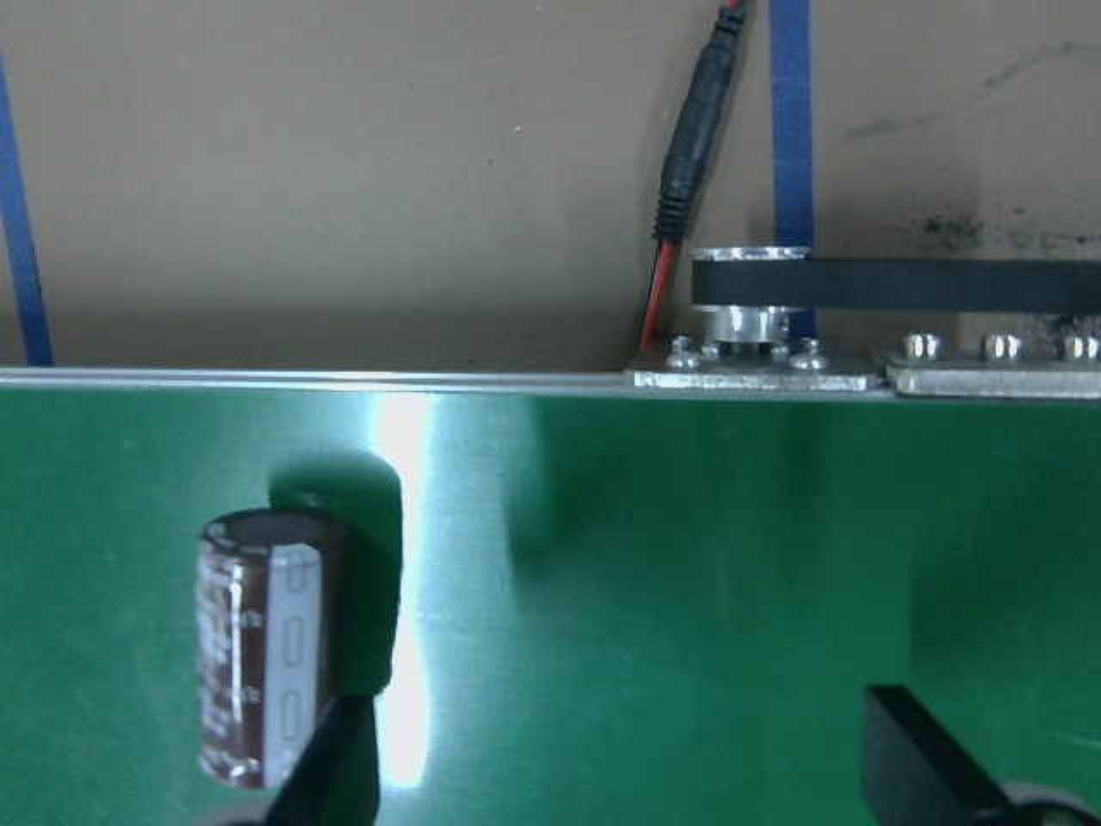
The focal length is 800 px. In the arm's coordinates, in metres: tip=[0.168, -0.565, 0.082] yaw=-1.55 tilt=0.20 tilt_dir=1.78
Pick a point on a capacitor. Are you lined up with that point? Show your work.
Capacitor: at (269, 563)
Spot straight below the gripper: (623, 672)
Gap right in the picture ≈ -0.068 m
Gap up in the picture ≈ 0.030 m
Picture right, in the arm's axes = (cos(yaw), sin(yaw)) = (cos(-1.55), sin(-1.55)) = (0.021, -1.000)
Picture up, in the arm's axes = (-sin(yaw), cos(yaw)) = (1.000, 0.021)
Move = gap right * picture right + gap up * picture up = -0.068 * (0.021, -1.000) + 0.030 * (1.000, 0.021) = (0.029, 0.069) m
Target = tip + move = (0.168, -0.565) + (0.029, 0.069) = (0.197, -0.496) m
Length of the move = sqrt(0.029^2 + 0.069^2) = 0.075 m
Lined up (within 0.02 m)? 0.075 >= 0.02, so no
